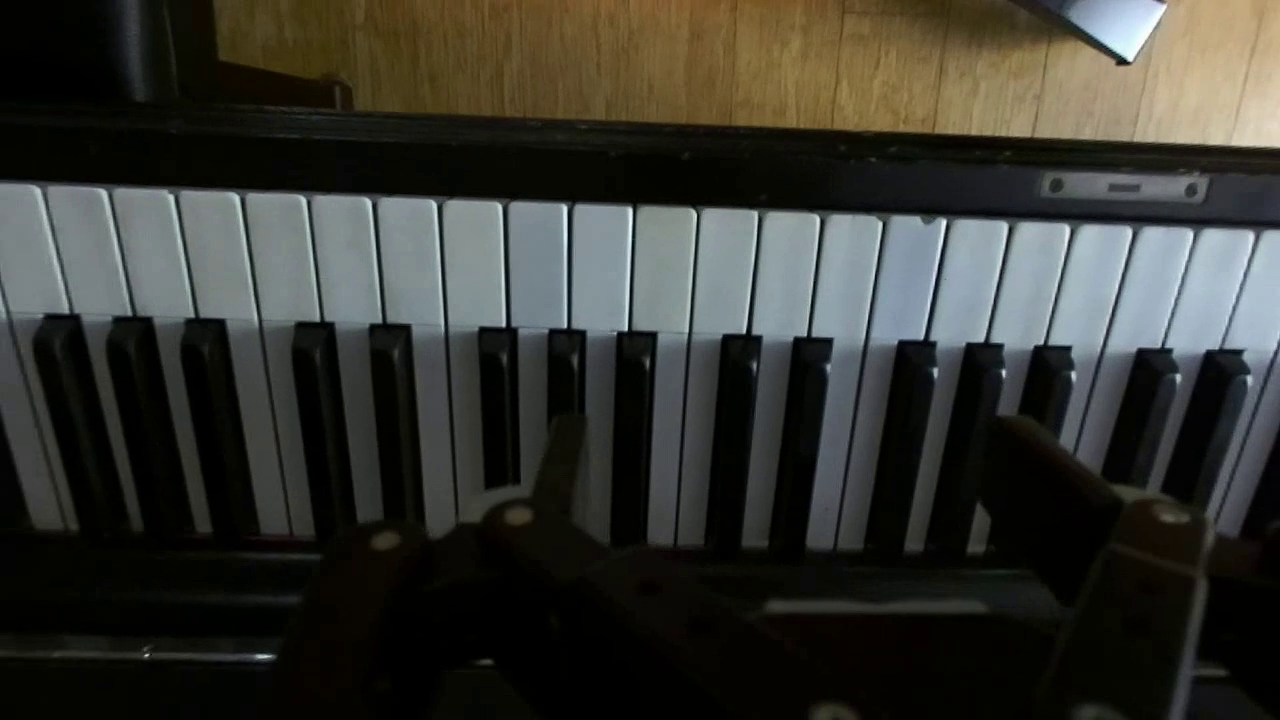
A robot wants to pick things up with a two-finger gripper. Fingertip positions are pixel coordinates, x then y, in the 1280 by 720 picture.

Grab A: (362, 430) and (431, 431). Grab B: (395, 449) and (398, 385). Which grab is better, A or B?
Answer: A

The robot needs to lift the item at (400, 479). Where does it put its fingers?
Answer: [[361, 422], [432, 413]]

